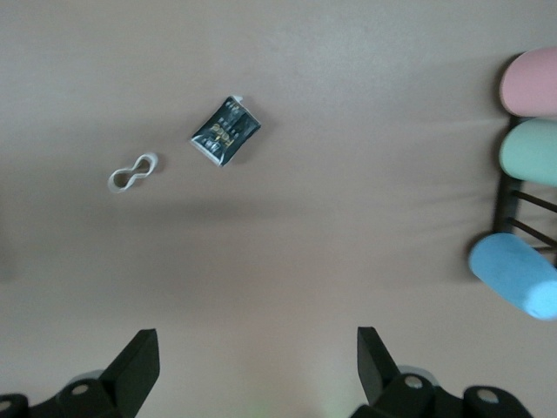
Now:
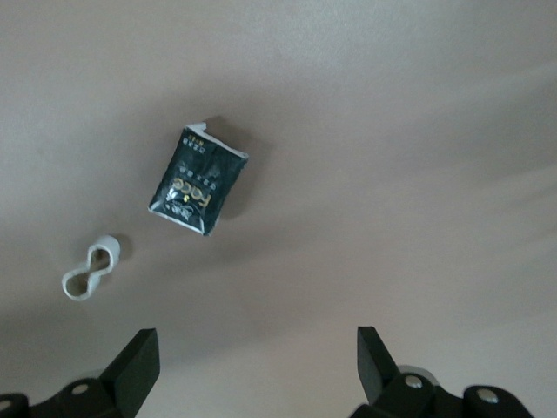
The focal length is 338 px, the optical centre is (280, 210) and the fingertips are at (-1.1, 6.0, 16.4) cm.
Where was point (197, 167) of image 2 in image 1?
[230, 121]
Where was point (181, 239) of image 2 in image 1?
[202, 167]
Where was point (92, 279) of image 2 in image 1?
[131, 178]
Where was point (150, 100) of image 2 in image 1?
[213, 74]
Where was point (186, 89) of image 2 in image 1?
[236, 74]
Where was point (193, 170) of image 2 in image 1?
[228, 122]
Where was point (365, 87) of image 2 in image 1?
[341, 105]
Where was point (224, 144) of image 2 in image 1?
[250, 112]
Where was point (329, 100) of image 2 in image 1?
[318, 107]
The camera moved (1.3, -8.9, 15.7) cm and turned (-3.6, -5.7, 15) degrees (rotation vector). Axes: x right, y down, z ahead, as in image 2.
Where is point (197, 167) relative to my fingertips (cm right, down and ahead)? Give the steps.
Match in image 1: (230, 121)
Lens distortion: small
With the camera's turn undone = (230, 121) rotated by (3.6, 5.7, -15) degrees = (239, 111)
Disparity in y = 111 - 167 = -56 px
Pixels from centre = 111 - 210 = -99 px
Depth = (focal length × move down - pixels from centre × move ahead) / disparity = (338 × (-8.9) - (-99) × 15.7) / (-56) = (-3008.2 - (-1554.3)) / (-56) = -1453.9 / (-56) = 26.0 cm
Right of the camera = (x - centre x) × depth / focal length = (197 - 280) × 26.0 / 338 = -6.4 cm
Down from the camera = (y - centre y) × depth / focal length = (167 - 210) × 26.0 / 338 = -3.3 cm
Offset = (right, down, depth) - fingertips = (-6.4, -3.3, 26.0) - (-1.1, 6.0, 16.4) = (-5.3, -9.3, 9.6) cm
Between the fingers? no
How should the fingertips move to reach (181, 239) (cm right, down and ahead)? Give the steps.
Match in image 1: (202, 167)
Lens distortion: small
With the camera's turn undone = (202, 167) rotated by (3.6, 5.7, -15) degrees = (225, 164)
Disparity in y = 164 - 239 = -75 px
Pixels from centre = 164 - 210 = -46 px
Depth = (focal length × move down - pixels from centre × move ahead) / disparity = (338 × (-8.9) - (-46) × 15.7) / (-75) = (-3008.2 - (-722.2)) / (-75) = -2286 / (-75) = 30.5 cm
Right of the camera = (x - centre x) × depth / focal length = (181 - 280) × 30.5 / 338 = -8.9 cm
Down from the camera = (y - centre y) × depth / focal length = (239 - 210) × 30.5 / 338 = 2.6 cm
Offset = (right, down, depth) - fingertips = (-8.9, 2.6, 30.5) - (-1.1, 6.0, 16.4) = (-7.8, -3.4, 14.1) cm
Between the fingers? no
